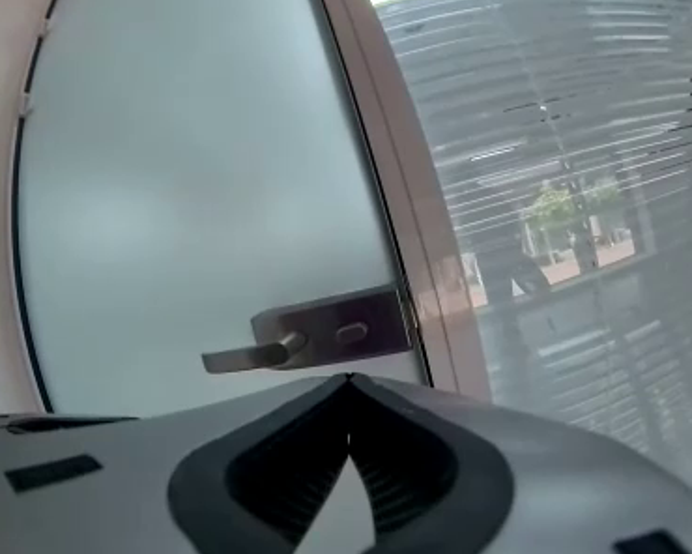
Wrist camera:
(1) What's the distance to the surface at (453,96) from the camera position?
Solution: approx. 24.9 centimeters
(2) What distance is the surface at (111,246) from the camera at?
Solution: approx. 37.6 centimeters
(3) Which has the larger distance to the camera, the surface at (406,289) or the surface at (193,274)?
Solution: the surface at (193,274)
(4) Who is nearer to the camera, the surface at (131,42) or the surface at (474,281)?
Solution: the surface at (474,281)
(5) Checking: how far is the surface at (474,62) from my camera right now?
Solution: approx. 23.9 centimeters
